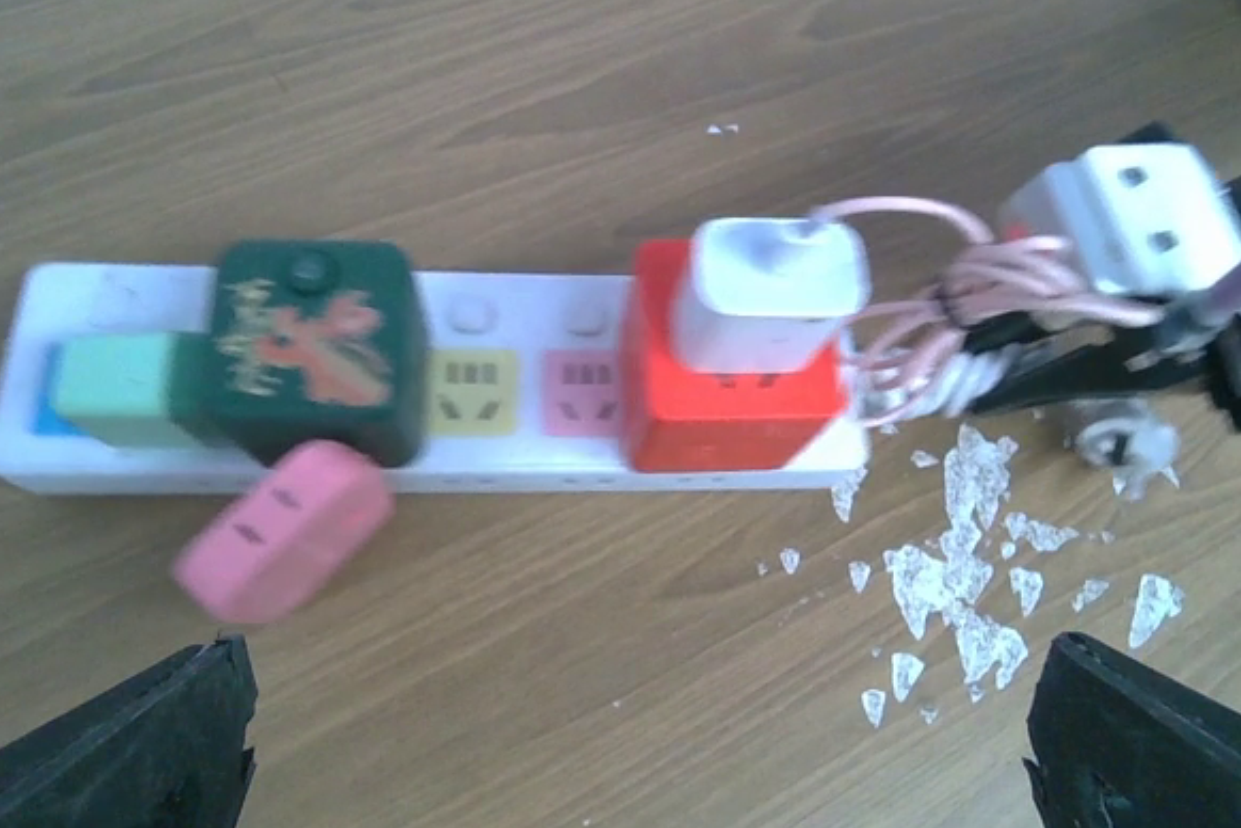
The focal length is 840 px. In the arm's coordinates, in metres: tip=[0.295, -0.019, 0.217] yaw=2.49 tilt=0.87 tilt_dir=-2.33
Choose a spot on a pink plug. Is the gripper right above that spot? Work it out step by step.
Pink plug: at (282, 538)
Spot straight below the gripper: (567, 739)
Error right in the image ≈ -0.081 m
Error up in the image ≈ 0.049 m
Image right, in the arm's axes = (cos(yaw), sin(yaw)) = (cos(2.49), sin(2.49)) = (-0.795, 0.606)
Image up, in the arm's axes = (-sin(yaw), cos(yaw)) = (-0.606, -0.795)
Move = error right × image right + error up × image up = -0.081 × (-0.795, 0.606) + 0.049 × (-0.606, -0.795) = (0.035, -0.088) m
Target = tip + move = (0.295, -0.019) + (0.035, -0.088) = (0.330, -0.107) m
Distance to move = √(0.035² + (-0.088)²) = 0.095 m
Lined up (within 0.02 m)? 0.095 ≥ 0.02, so no
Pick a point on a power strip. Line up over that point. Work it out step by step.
Power strip: at (523, 342)
Spot straight below the gripper: (567, 739)
Error right in the image ≈ -0.019 m
Error up in the image ≈ 0.129 m
Image right, in the arm's axes = (cos(yaw), sin(yaw)) = (cos(2.49), sin(2.49)) = (-0.795, 0.606)
Image up, in the arm's axes = (-sin(yaw), cos(yaw)) = (-0.606, -0.795)
Move = error right × image right + error up × image up = -0.019 × (-0.795, 0.606) + 0.129 × (-0.606, -0.795) = (-0.063, -0.114) m
Target = tip + move = (0.295, -0.019) + (-0.063, -0.114) = (0.232, -0.133) m
Distance to move = √((-0.063)² + (-0.114)²) = 0.130 m
Lined up already (within 0.02 m)? 0.130 ≥ 0.02, so no
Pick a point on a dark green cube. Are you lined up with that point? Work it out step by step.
Dark green cube: at (316, 325)
Spot straight below the gripper: (567, 739)
Error right in the image ≈ -0.075 m
Error up in the image ≈ 0.103 m
Image right, in the arm's axes = (cos(yaw), sin(yaw)) = (cos(2.49), sin(2.49)) = (-0.795, 0.606)
Image up, in the arm's axes = (-sin(yaw), cos(yaw)) = (-0.606, -0.795)
Move = error right × image right + error up × image up = -0.075 × (-0.795, 0.606) + 0.103 × (-0.606, -0.795) = (-0.003, -0.127) m
Target = tip + move = (0.295, -0.019) + (-0.003, -0.127) = (0.292, -0.146) m
Distance to move = √((-0.003)² + (-0.127)²) = 0.127 m
Lined up (within 0.02 m)? 0.127 ≥ 0.02, so no
